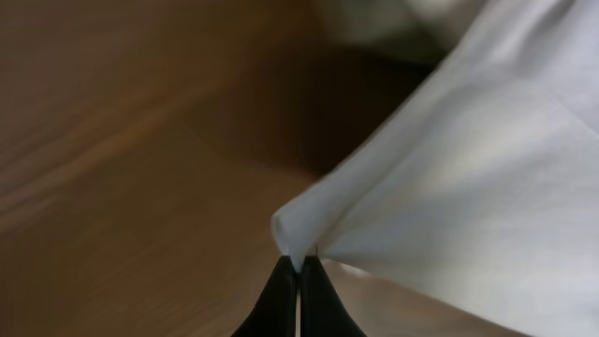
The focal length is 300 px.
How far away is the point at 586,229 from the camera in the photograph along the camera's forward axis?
0.595 feet

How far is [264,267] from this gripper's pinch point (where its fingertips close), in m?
0.12

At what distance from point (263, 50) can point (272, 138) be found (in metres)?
0.07

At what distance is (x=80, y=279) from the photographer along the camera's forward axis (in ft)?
0.79

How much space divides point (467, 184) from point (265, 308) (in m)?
0.18

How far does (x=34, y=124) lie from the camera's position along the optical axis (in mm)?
267

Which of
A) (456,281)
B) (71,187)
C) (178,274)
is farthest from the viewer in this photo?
(71,187)

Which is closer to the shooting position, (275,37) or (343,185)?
(343,185)

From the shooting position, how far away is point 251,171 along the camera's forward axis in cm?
22.1

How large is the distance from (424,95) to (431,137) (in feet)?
0.09

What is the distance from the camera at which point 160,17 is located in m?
0.25

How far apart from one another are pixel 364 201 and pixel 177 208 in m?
0.14

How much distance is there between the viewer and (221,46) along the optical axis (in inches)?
9.31

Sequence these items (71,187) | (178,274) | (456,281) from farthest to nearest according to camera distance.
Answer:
1. (71,187)
2. (178,274)
3. (456,281)

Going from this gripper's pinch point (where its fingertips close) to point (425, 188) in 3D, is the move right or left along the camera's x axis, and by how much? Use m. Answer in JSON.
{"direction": "right", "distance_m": 0.084}

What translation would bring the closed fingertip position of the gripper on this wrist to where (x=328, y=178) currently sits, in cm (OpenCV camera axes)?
(2.2, -2.7, 11.4)

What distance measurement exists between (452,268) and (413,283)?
26 mm

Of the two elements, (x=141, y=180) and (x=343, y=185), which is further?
(x=141, y=180)

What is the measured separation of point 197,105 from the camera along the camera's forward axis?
0.24 metres

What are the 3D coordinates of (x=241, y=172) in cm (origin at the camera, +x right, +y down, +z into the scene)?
(-4.1, 0.4, 22.3)

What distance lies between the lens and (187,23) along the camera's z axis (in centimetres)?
24.5

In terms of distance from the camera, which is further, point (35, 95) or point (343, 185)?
point (35, 95)

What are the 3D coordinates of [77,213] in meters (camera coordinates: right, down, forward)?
(-0.181, 0.039, 0.248)

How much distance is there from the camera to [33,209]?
0.26 metres

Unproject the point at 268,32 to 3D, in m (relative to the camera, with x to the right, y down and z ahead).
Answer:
(-0.022, -0.102, 0.229)

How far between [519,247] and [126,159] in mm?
287

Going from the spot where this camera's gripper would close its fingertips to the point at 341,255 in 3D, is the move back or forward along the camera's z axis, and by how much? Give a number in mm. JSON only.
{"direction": "forward", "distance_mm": 107}
